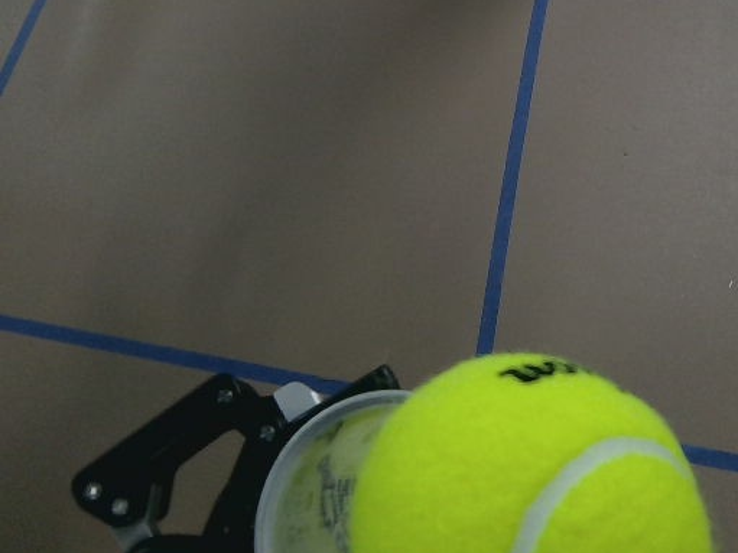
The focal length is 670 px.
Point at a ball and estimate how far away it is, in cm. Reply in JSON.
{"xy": [517, 464], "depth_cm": 10.8}
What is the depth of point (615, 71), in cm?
47.2
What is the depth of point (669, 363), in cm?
40.2
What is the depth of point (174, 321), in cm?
43.1
